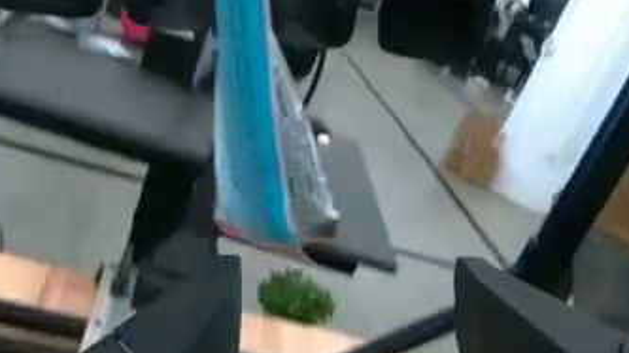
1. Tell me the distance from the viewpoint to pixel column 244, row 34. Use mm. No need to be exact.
147 millimeters
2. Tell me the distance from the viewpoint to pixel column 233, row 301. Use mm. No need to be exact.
93 millimeters
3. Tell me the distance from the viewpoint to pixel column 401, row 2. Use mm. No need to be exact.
233 millimeters
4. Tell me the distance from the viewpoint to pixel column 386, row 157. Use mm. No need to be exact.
4253 millimeters
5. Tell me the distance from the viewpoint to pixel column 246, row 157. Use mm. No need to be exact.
160 millimeters
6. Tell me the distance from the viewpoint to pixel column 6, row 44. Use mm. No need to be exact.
1000 millimeters
